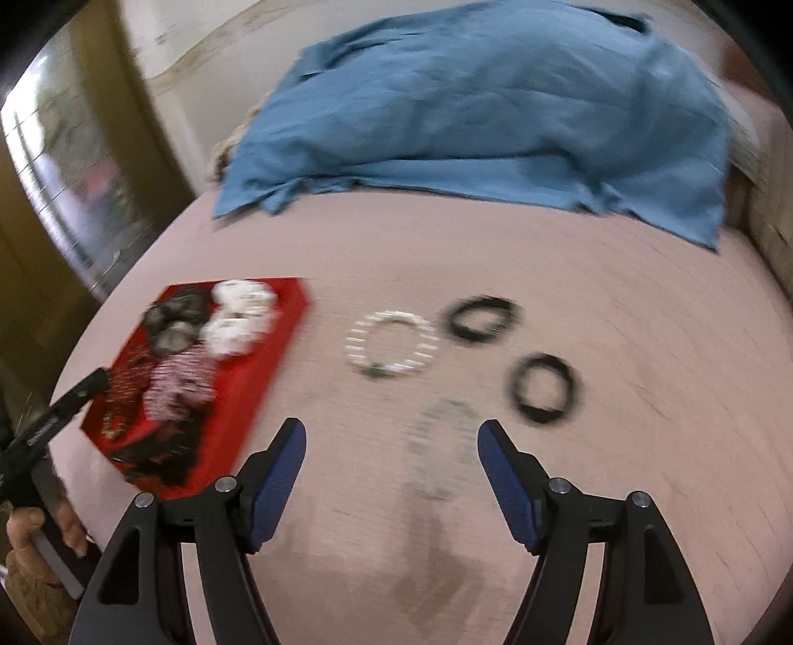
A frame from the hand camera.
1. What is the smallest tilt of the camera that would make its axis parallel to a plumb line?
43 degrees
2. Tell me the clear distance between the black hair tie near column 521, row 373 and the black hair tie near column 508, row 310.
28 mm
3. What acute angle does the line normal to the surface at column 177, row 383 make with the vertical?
7 degrees
